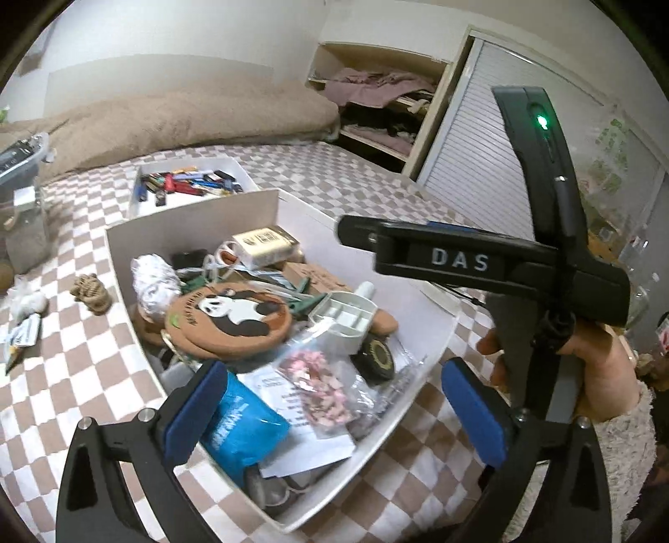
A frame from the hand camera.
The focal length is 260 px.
Now determine: the point at 125,321 or the point at 553,297, which is farther from the camera?
the point at 125,321

distance from camera to the point at 265,390?
approximately 169 millimeters

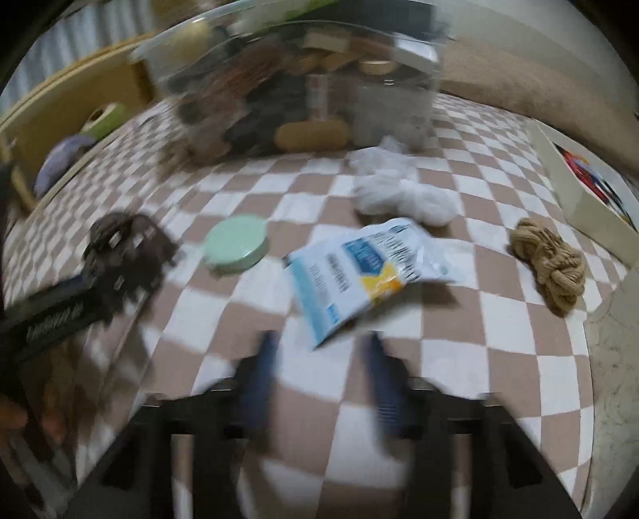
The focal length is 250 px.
Now determine: the point at 153,222 or the point at 172,88, which is farther from the camera?
the point at 172,88

distance from camera to the point at 255,121?
approximately 247 millimeters

